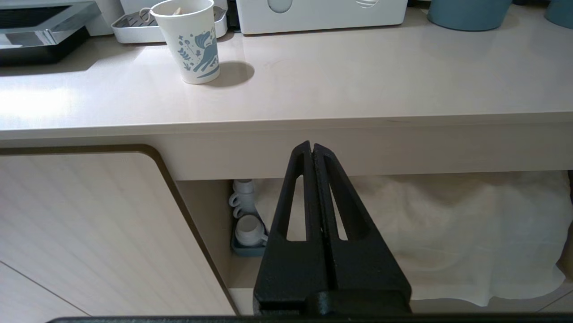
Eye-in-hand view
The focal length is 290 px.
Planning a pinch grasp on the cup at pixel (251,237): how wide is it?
7.4 centimetres
